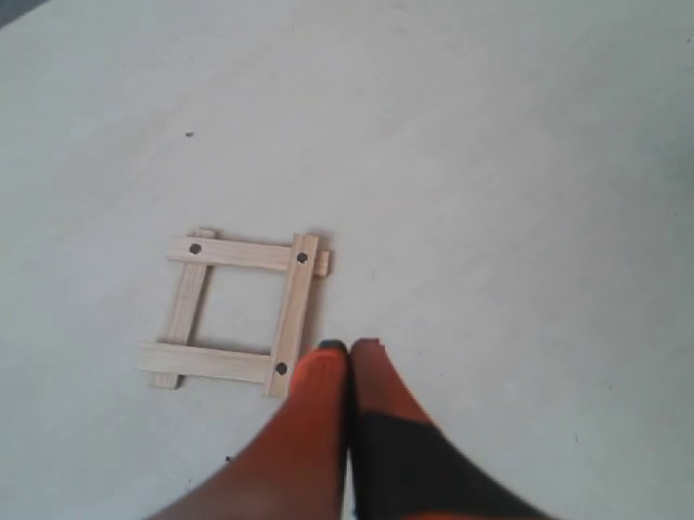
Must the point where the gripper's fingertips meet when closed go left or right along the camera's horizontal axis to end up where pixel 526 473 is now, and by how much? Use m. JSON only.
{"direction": "right", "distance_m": 0.109}

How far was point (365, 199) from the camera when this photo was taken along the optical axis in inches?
15.54

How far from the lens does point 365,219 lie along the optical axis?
38.9 cm

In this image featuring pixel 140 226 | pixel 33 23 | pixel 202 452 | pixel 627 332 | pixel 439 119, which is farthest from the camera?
pixel 33 23

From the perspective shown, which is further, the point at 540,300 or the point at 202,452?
the point at 540,300

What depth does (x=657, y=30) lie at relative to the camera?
449 mm

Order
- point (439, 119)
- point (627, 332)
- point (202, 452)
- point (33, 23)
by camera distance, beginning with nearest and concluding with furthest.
point (202, 452)
point (627, 332)
point (439, 119)
point (33, 23)

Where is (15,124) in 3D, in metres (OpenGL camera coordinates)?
(-0.254, 0.086, -0.415)

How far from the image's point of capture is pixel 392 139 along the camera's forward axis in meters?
0.412

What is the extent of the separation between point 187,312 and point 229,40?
0.229 meters

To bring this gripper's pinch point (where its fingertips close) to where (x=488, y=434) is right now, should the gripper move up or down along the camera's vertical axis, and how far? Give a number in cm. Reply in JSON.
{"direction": "down", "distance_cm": 9.3}

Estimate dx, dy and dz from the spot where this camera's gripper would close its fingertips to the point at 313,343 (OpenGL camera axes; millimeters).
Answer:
(-23, -40, -238)

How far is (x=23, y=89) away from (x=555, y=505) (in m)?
0.481

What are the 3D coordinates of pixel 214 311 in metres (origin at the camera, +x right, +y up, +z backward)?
(-0.090, -0.051, -0.365)

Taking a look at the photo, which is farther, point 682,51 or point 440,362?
point 682,51

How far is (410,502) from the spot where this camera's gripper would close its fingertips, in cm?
5.8

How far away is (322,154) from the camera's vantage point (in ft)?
1.337

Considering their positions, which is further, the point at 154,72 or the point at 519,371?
the point at 154,72

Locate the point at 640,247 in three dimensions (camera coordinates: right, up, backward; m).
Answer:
(0.209, -0.008, -0.382)

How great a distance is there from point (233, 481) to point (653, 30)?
51.0cm

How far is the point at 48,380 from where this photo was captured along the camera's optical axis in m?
0.349

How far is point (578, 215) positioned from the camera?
0.391m

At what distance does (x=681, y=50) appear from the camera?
0.443 m

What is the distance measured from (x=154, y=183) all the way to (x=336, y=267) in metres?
0.150

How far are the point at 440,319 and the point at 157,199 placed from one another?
22.1 cm

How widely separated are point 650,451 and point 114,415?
1.102 ft

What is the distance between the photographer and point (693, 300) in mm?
369
